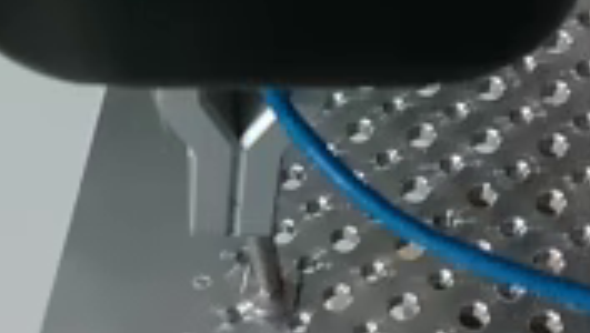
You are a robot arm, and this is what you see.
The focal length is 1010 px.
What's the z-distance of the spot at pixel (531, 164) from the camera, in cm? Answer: 33.6 centimetres.
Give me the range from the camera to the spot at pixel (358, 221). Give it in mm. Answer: 330 millimetres.
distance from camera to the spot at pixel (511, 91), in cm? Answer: 35.0 centimetres.
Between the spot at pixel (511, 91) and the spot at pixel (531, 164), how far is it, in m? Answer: 0.028 metres.
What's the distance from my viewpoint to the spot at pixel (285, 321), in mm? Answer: 316 millimetres.
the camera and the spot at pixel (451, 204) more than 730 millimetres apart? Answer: No.
